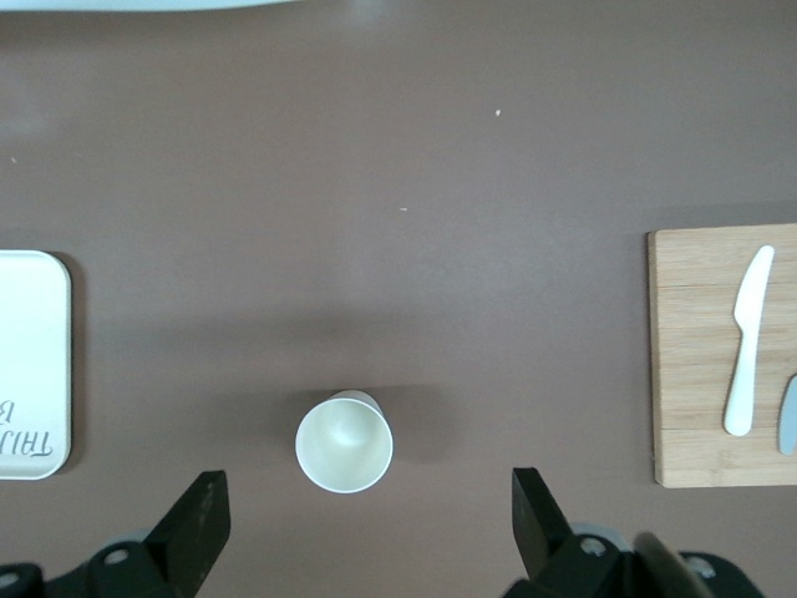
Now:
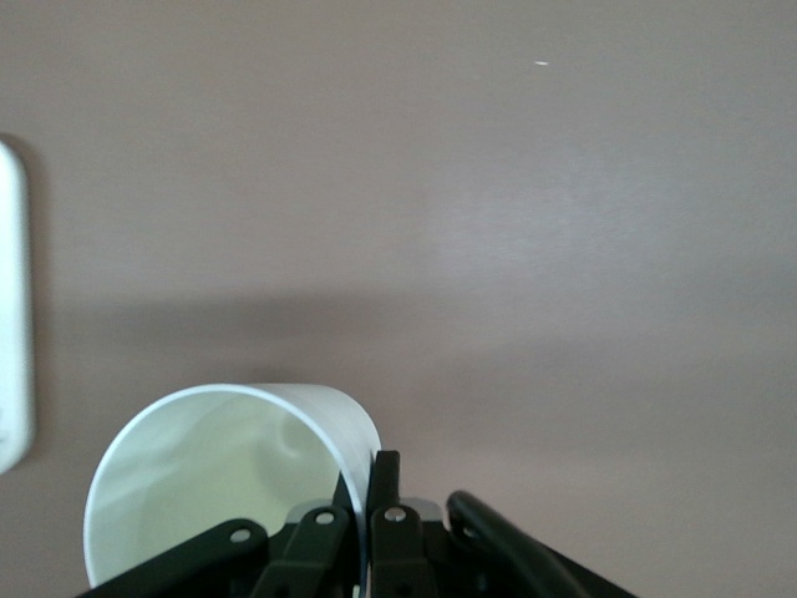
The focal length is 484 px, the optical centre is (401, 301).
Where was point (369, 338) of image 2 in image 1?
[294, 386]
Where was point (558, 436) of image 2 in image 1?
[418, 451]
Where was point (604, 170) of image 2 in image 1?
[445, 277]
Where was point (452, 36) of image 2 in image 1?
[347, 193]
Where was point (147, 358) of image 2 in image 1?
[149, 399]
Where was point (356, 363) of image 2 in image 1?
[286, 402]
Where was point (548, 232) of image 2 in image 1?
[409, 317]
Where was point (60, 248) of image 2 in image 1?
[94, 327]
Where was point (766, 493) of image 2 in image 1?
[555, 489]
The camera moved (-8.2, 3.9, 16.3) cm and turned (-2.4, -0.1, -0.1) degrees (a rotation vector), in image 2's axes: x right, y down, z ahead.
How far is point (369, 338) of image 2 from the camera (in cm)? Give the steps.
Match in image 1: (294, 386)
Lens distortion: small
Corrected for the turn = (294, 386) rotated by (2.4, 0.1, 0.1) degrees = (295, 365)
Parallax in x = 295 - 369 = -74 px
Pixels from centre = 295 - 401 = -106 px
Depth = (focal length * move right - pixels from centre * move ahead) / parallax = (484 * (-8.2) - (-106) * 16.3) / (-74) = (-3968.8 - (-1727.8)) / (-74) = -2241 / (-74) = 30.3 cm
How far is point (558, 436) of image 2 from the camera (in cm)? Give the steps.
Match in image 1: (418, 451)
Lens distortion: small
Corrected for the turn = (418, 451) rotated by (2.4, 0.1, 0.1) degrees = (418, 429)
Parallax in x = 418 - 558 = -140 px
Pixels from centre = 418 - 401 = 17 px
Depth = (focal length * move right - pixels from centre * move ahead) / parallax = (484 * (-8.2) - 17 * 16.3) / (-140) = (-3968.8 - 277.1) / (-140) = -4245.9 / (-140) = 30.3 cm
